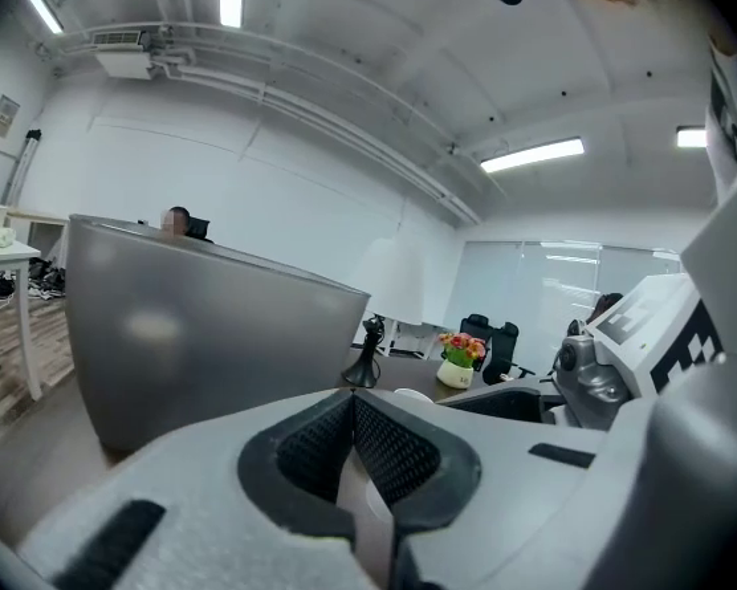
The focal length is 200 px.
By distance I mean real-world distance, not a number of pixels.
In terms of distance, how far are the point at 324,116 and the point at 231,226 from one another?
165.8cm

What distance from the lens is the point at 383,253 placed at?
43.9 cm

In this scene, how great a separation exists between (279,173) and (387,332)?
2779 millimetres

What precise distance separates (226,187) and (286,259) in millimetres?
1164

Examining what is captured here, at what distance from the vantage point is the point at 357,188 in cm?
263.0

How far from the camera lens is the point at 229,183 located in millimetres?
1842

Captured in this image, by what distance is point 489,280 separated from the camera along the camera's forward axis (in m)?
2.925

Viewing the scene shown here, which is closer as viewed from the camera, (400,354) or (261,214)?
(261,214)

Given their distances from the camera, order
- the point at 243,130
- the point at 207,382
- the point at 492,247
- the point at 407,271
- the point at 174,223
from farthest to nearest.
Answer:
the point at 492,247 > the point at 243,130 > the point at 174,223 > the point at 407,271 > the point at 207,382

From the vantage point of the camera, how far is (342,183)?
99.02 inches

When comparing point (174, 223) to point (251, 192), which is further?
point (251, 192)

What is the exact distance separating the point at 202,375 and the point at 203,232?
64.14 inches

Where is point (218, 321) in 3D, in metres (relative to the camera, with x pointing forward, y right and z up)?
(0.139, -0.125, -0.023)

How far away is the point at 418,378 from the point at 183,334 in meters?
0.653

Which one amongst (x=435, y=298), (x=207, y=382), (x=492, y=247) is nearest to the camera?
(x=207, y=382)

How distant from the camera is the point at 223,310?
14.0cm

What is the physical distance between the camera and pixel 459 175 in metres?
3.158

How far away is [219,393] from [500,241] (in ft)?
11.981

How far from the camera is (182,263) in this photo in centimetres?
10.8

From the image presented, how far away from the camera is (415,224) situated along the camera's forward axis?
3188mm

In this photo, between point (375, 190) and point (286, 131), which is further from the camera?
point (375, 190)

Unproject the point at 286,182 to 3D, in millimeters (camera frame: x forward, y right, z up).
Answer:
(2169, -1000, 1426)

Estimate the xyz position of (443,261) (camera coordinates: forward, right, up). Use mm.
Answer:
(3510, 1360, 596)
